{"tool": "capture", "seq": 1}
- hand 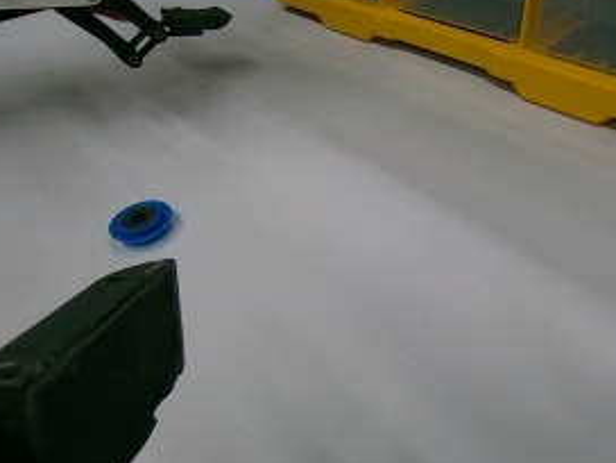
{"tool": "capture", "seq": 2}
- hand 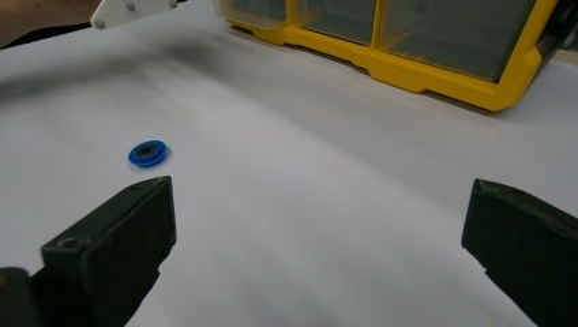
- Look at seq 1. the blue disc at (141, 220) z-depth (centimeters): 25
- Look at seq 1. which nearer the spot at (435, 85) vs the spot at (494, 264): spot at (494, 264)
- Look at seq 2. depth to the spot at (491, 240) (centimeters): 8
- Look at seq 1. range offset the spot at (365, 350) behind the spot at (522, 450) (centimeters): 4
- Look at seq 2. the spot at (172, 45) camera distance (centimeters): 42
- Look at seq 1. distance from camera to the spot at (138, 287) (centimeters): 8
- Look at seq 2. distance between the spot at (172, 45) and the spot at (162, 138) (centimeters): 22
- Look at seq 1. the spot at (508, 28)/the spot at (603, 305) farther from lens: spot at (508, 28)
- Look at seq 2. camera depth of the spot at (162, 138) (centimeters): 26
